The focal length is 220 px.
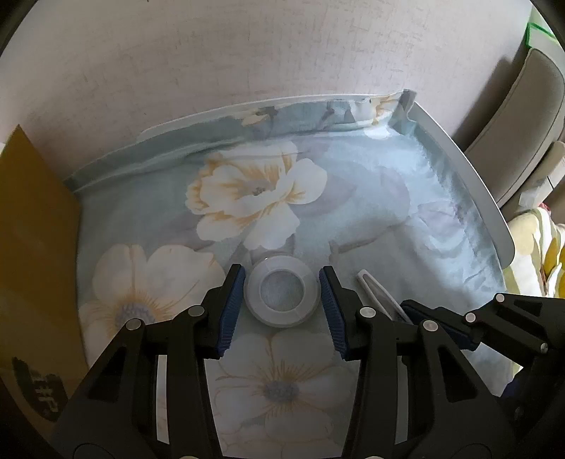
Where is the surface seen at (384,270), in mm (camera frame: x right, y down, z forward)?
(72, 27, 136)

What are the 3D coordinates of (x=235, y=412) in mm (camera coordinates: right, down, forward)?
(-26, 105, 92)

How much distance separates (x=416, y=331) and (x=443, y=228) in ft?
0.443

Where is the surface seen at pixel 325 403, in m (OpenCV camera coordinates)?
(0.027, 0.103, 0.097)

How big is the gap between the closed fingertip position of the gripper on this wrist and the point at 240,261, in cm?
3.0

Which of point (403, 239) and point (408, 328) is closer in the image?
point (408, 328)

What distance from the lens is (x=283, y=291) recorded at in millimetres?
121

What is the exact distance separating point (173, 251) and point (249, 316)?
0.228 feet

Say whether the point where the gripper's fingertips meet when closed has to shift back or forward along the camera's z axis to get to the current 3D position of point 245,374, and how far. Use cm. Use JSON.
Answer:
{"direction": "back", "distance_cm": 2.6}

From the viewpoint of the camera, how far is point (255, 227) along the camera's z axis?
148mm

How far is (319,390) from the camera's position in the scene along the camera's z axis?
0.102 meters

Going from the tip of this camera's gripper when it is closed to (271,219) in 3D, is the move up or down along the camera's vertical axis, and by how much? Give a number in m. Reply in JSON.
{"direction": "up", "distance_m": 0.043}

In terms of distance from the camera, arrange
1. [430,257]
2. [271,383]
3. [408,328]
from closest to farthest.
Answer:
1. [408,328]
2. [271,383]
3. [430,257]

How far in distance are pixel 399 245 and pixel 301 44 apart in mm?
180

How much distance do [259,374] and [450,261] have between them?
170mm

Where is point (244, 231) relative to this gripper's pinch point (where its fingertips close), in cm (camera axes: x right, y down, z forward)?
(-2.4, -3.5, 1.5)

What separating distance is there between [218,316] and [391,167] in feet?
0.624

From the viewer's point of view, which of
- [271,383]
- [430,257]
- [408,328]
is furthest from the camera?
[430,257]

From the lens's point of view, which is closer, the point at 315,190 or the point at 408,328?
the point at 408,328

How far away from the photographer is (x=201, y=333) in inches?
2.74

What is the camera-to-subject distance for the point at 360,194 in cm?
16.4

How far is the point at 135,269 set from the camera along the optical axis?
0.128 metres

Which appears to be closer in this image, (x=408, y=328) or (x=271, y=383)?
(x=408, y=328)

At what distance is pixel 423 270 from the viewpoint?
0.450 ft

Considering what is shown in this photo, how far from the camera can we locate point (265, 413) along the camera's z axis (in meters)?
0.093

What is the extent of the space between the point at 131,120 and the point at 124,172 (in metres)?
0.051

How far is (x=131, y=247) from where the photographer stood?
0.441 ft
